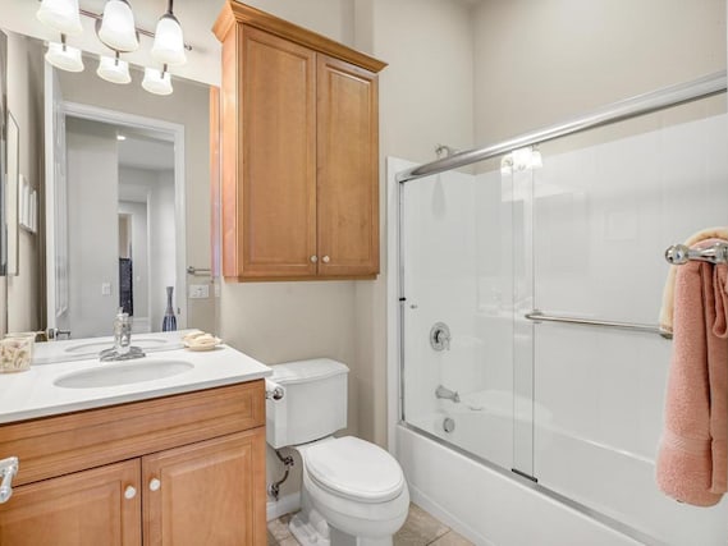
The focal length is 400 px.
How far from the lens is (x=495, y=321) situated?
2.28 m

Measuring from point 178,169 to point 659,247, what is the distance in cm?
220

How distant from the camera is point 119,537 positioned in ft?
3.77

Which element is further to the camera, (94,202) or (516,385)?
(516,385)

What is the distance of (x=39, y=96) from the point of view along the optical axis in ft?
4.78

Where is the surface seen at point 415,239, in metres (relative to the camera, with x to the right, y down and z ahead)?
(0.29, -0.19, 2.33)

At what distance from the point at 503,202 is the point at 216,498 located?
6.36 feet

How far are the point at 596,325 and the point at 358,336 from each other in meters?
1.22

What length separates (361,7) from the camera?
2.26 metres

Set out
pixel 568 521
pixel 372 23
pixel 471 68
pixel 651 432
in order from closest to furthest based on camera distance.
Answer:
pixel 568 521
pixel 651 432
pixel 372 23
pixel 471 68

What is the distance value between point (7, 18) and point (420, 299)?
84.1 inches

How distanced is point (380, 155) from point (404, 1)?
93cm

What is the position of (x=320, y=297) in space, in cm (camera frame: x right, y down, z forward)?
(-24, 13, 220)

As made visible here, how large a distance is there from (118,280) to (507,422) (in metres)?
1.96

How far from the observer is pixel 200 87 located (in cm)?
180

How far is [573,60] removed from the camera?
224cm

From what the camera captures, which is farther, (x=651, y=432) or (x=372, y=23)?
(x=372, y=23)

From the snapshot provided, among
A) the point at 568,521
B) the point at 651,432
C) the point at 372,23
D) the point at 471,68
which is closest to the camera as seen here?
the point at 568,521

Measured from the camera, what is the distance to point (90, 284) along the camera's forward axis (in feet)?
5.12

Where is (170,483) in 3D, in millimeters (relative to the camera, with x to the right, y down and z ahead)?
(-608, 663, 1233)

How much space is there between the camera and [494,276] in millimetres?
2233

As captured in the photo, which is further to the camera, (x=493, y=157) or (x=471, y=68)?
(x=471, y=68)

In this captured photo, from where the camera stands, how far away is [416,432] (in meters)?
2.20
